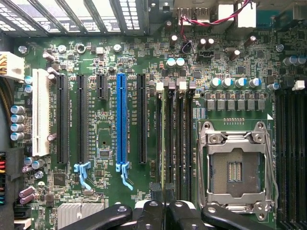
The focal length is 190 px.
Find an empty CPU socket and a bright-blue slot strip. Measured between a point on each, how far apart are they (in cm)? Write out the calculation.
Empty CPU socket: at (235, 167), depth ≈ 19.6 cm
Bright-blue slot strip: at (122, 120), depth ≈ 19.3 cm
Gap across the image ≈ 12.7 cm
Depth gap = 19.6 - 19.3 = 0.3 cm
Total distance = sqrt(gap across the image^2 + depth gap^2) = sqrt(12.7^2 + 0.3^2) = 12.7 cm
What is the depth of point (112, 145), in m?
0.20
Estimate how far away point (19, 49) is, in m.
0.20
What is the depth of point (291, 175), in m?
0.20
